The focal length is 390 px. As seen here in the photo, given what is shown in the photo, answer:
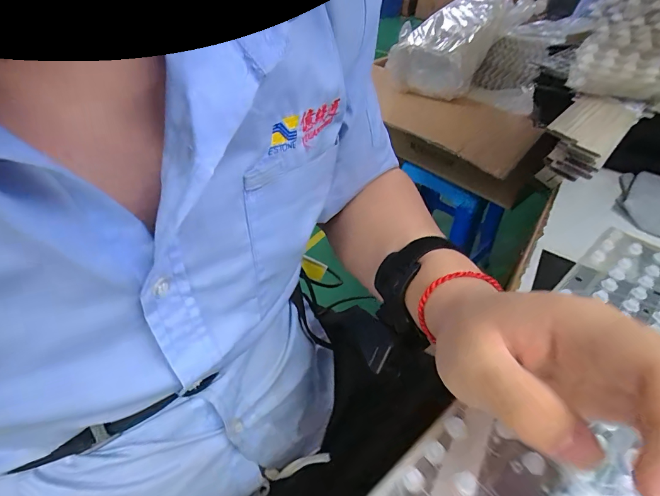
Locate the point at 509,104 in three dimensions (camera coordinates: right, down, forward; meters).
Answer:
(0.460, -0.367, 0.974)

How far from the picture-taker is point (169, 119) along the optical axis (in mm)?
156

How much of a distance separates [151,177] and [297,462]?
11.23 inches

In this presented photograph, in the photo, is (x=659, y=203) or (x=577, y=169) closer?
(x=577, y=169)

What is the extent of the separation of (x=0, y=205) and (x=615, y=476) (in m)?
0.31

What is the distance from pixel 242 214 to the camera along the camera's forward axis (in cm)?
22.1

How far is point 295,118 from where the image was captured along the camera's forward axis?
8.62 inches

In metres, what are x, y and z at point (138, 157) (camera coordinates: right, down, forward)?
(-0.095, -0.045, 0.191)

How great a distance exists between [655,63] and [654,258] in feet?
0.58

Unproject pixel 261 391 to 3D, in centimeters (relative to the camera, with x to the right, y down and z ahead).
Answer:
(-5.5, 11.4, 31.0)

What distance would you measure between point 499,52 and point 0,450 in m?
1.26

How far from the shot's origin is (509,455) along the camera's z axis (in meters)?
0.21

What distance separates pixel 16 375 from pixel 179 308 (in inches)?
3.08

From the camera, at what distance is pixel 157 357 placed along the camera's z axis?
22.5 cm

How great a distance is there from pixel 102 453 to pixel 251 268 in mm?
155

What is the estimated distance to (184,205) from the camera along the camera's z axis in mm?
165

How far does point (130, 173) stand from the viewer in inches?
7.59

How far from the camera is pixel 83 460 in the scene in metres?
0.25

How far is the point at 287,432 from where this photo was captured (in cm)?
32.9

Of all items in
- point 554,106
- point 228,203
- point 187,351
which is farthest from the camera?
point 554,106

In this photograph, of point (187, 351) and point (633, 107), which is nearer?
point (187, 351)

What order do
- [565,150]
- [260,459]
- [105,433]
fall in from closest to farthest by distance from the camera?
1. [105,433]
2. [260,459]
3. [565,150]

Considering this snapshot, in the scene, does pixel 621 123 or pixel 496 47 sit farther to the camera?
pixel 496 47
